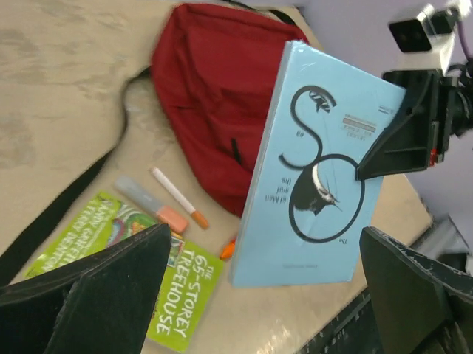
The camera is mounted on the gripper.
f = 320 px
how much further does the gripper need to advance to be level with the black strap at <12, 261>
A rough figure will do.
The fingertips would come level with the black strap at <12, 261> after a forward move of 9 centimeters.
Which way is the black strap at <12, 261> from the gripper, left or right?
Relative to the end effector, the black strap at <12, 261> falls on the left.
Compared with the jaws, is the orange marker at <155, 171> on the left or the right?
The orange marker at <155, 171> is positioned to the gripper's left.
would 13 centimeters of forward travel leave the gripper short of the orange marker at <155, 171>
yes
